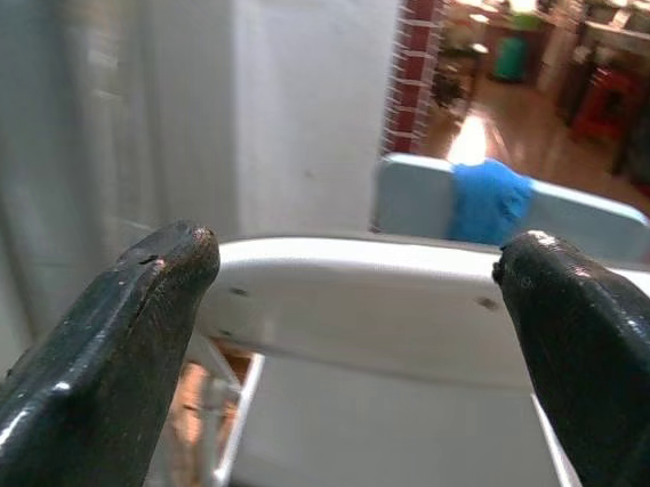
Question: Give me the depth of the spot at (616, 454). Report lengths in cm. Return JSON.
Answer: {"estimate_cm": 6.8}

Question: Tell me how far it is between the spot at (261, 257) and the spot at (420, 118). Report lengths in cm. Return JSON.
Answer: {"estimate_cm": 71.5}

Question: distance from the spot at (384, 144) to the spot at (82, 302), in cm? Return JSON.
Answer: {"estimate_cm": 87.8}

